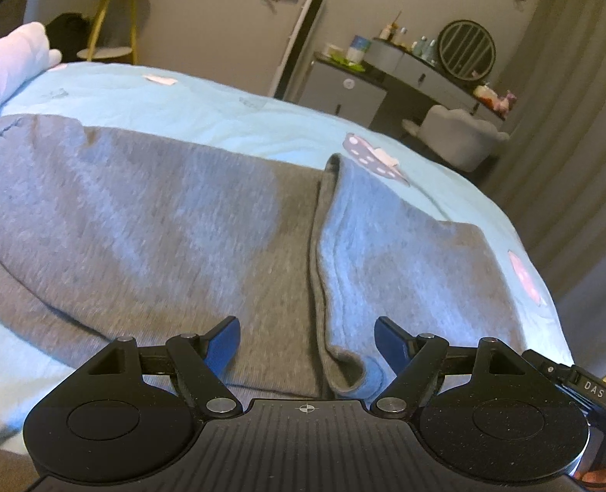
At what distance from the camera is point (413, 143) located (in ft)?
4.643

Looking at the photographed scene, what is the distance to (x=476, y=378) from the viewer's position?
63 mm

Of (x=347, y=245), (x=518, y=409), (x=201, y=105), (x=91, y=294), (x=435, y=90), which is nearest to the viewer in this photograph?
(x=518, y=409)

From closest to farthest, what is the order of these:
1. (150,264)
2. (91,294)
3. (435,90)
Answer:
(91,294) < (150,264) < (435,90)

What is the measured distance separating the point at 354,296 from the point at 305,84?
1318mm

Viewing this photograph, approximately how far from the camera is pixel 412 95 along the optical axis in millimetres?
1307

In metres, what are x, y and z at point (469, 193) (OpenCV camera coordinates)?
(0.398, -0.129, 0.609)

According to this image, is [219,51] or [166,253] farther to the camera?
[219,51]

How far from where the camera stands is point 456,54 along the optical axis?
1.301 meters

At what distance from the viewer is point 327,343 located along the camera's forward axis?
18.8cm

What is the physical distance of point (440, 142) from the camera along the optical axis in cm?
124.5

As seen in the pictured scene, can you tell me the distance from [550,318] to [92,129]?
785 mm

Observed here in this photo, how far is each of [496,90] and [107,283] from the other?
2120mm

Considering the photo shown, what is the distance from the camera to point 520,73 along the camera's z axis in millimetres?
1156

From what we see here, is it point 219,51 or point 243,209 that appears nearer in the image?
point 243,209

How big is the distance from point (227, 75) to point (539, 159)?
70.54 inches

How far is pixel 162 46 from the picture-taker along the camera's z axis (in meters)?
1.329

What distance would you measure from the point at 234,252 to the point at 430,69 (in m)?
1.453

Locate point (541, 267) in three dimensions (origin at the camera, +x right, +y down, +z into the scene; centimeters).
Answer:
(100.8, 8.4, 92.3)

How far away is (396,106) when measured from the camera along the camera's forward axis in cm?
136.8

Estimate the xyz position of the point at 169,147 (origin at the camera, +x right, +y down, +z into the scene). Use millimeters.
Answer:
(-130, -96, 250)

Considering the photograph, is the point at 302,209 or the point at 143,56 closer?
the point at 302,209

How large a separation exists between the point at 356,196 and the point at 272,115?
29.2 cm
